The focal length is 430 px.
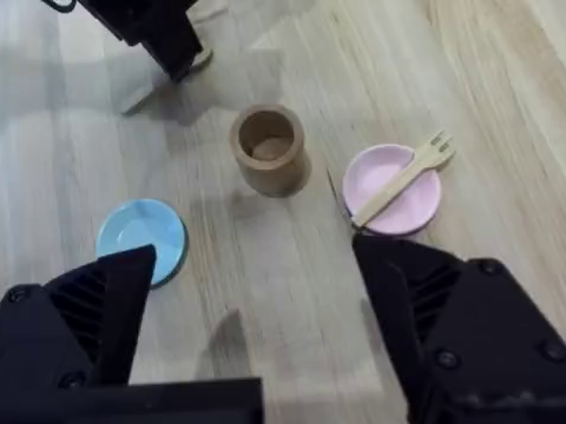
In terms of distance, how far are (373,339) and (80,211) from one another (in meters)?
0.280

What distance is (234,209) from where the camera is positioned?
38.1cm

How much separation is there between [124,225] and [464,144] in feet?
1.008

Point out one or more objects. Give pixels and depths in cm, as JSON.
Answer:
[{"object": "pink plate", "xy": [414, 209], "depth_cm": 36.4}]

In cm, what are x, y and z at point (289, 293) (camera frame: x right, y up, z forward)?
(0.5, -6.8, 35.8)

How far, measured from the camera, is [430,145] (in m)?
0.370

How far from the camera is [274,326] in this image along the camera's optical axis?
352 millimetres

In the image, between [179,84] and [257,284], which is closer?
[257,284]

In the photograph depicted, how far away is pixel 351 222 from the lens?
36.2cm

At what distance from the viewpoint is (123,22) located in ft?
0.979

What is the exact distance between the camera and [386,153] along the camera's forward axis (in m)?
0.379

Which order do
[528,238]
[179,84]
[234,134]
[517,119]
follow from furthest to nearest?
[179,84]
[517,119]
[528,238]
[234,134]

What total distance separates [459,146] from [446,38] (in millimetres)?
112

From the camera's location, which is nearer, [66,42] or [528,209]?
[528,209]

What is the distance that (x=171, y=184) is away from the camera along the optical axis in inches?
15.41

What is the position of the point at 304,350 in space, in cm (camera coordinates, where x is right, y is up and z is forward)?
(1.7, -11.0, 34.5)

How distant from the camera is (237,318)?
0.355 m

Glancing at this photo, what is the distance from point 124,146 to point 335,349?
26.6 centimetres
